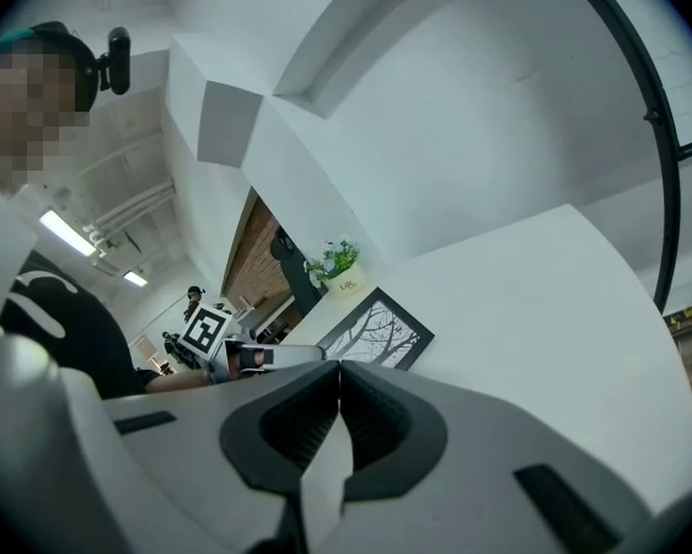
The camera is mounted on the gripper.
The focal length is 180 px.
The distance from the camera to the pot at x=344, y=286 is 22.5 inches.
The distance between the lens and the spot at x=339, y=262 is 21.3 inches.
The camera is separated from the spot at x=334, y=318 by 20.4 inches.
